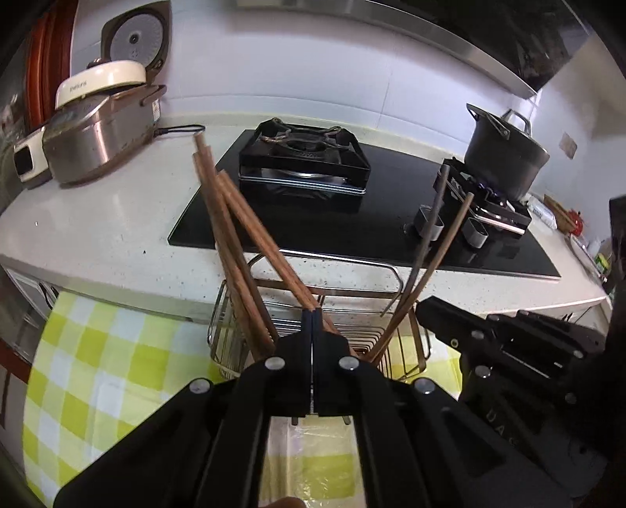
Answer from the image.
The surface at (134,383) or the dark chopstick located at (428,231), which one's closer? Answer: the dark chopstick located at (428,231)
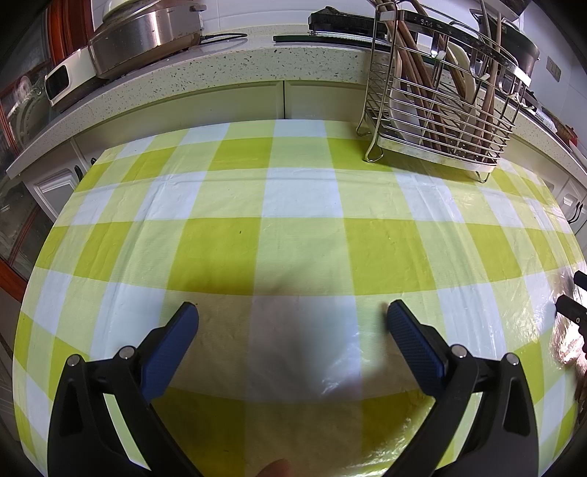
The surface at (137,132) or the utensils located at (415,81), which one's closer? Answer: the utensils located at (415,81)
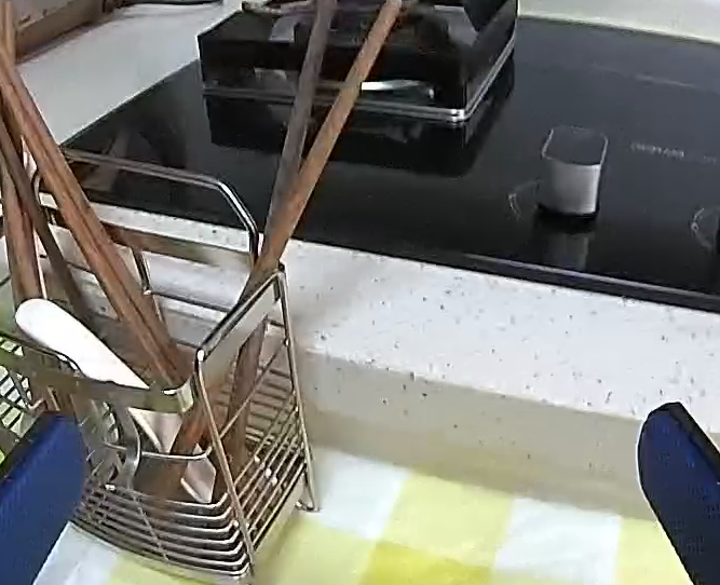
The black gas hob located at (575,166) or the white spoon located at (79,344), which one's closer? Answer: the white spoon
